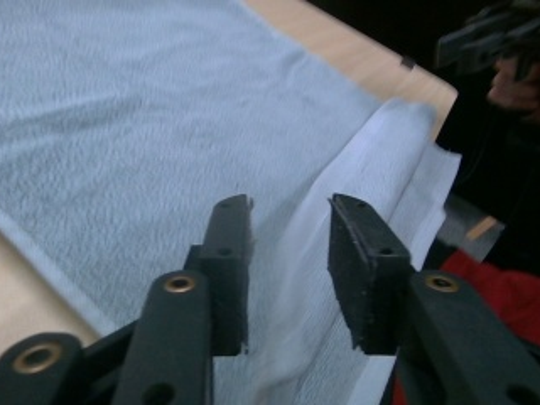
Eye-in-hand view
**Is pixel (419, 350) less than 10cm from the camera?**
yep

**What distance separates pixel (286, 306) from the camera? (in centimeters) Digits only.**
20.4

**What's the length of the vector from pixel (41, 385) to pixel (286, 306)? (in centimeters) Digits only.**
16.4

